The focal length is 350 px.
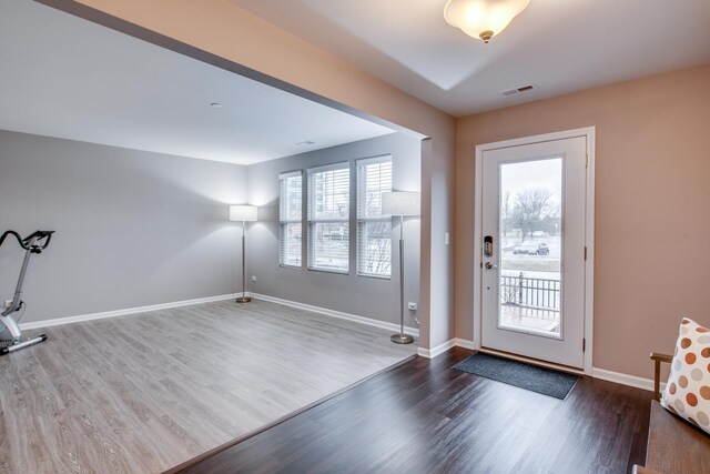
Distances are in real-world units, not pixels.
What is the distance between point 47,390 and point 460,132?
455 centimetres

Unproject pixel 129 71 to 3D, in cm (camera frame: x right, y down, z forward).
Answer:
(-180, -132, 279)

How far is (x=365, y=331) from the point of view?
4.57 metres

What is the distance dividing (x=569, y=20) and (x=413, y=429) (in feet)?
8.91

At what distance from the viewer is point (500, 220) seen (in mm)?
3592

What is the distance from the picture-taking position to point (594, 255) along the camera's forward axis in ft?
10.1

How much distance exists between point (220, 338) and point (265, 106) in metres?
2.77

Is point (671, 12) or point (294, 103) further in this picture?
point (294, 103)

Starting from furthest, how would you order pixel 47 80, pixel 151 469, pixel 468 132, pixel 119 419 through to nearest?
pixel 468 132 → pixel 47 80 → pixel 119 419 → pixel 151 469

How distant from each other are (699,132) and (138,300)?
6930 millimetres

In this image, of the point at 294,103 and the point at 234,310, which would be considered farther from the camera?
the point at 234,310

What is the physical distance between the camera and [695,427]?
1.65m

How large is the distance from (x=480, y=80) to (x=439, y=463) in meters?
2.81

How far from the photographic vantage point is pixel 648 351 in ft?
9.34

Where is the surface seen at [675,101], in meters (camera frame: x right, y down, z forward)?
(2.49, -1.05, 2.72)

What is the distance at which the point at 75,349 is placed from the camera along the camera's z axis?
3.84 meters

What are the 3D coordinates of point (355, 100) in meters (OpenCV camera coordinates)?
(0.00, -1.04, 2.67)

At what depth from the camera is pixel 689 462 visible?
1.42 metres

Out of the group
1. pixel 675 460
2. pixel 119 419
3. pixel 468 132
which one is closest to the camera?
pixel 675 460

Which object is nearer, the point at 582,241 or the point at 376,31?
the point at 376,31

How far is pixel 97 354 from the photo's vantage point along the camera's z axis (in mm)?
3676

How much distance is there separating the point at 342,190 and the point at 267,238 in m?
2.00

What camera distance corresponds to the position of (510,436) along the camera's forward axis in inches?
88.5
